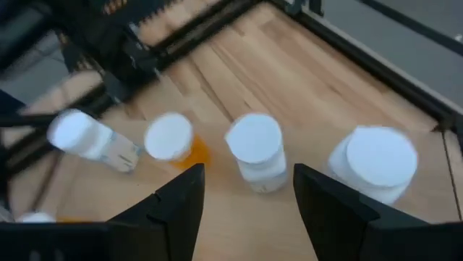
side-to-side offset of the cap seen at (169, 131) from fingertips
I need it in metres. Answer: Left: 0.065m
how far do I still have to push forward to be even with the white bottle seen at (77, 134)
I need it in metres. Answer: 0.103m
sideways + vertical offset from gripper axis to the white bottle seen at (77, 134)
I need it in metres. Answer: Left: 0.151m / down: 0.022m
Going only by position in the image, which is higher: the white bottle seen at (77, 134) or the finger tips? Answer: The white bottle seen at (77, 134)
